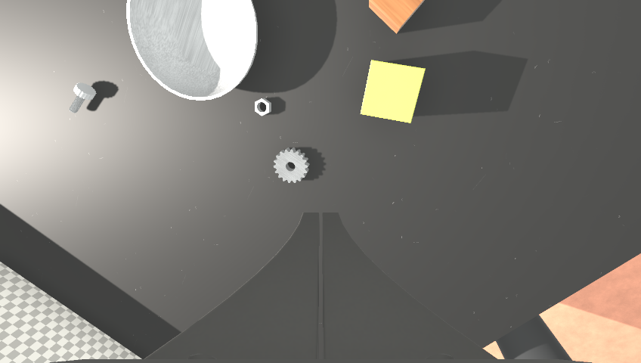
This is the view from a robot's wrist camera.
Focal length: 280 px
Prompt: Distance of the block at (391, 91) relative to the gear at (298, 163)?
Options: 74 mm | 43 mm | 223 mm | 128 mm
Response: 128 mm

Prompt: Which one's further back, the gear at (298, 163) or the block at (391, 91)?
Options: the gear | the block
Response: the gear

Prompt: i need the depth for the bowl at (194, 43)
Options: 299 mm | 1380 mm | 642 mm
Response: 299 mm

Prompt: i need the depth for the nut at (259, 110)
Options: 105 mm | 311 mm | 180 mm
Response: 311 mm

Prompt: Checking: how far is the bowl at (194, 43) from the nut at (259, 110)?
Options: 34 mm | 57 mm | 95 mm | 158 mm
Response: 95 mm

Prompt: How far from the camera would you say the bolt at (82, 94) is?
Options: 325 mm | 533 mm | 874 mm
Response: 325 mm

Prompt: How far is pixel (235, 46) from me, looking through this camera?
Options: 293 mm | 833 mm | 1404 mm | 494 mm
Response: 293 mm

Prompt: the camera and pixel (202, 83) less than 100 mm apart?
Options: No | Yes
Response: No

